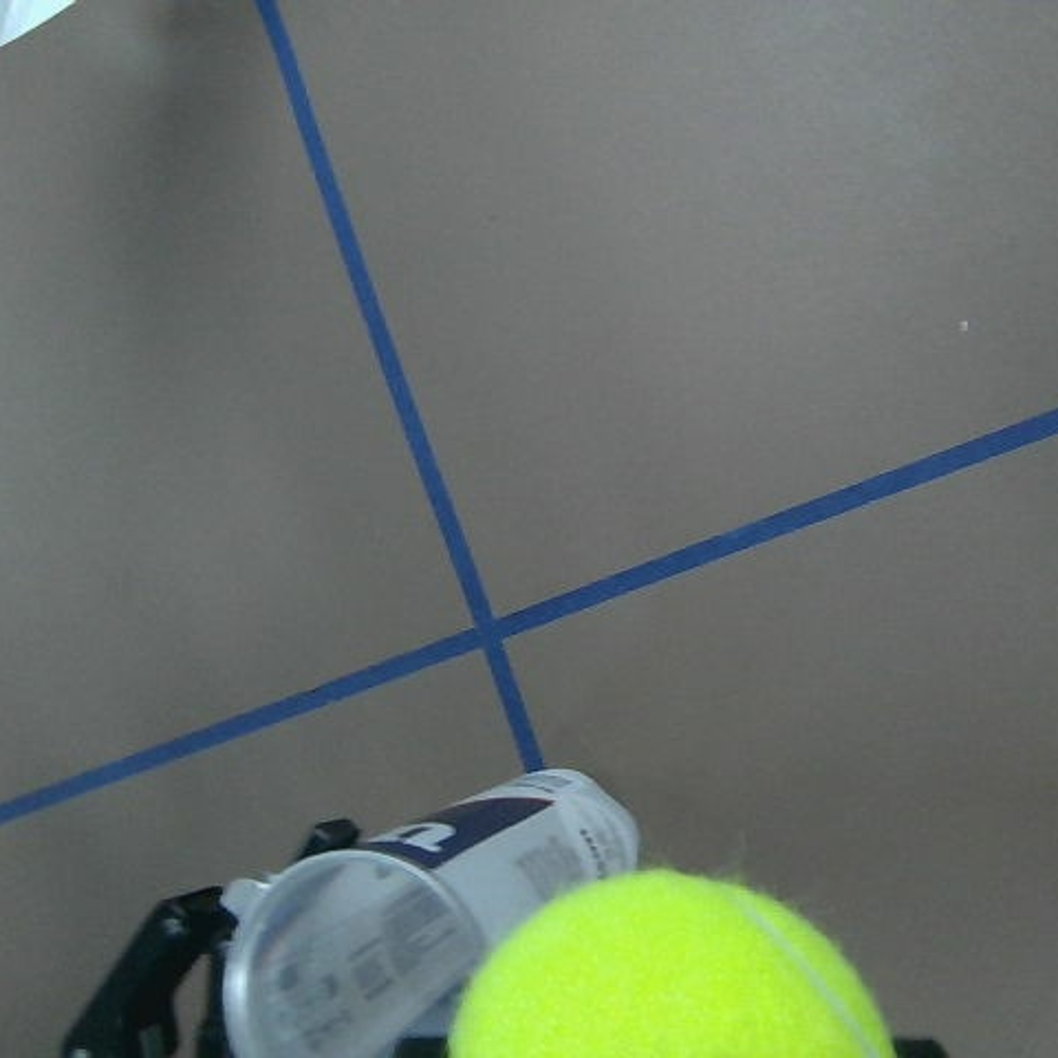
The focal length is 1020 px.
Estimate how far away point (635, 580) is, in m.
0.461
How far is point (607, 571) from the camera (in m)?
0.465
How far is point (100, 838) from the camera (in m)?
0.516
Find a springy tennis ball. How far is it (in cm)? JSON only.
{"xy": [651, 964], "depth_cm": 13.3}
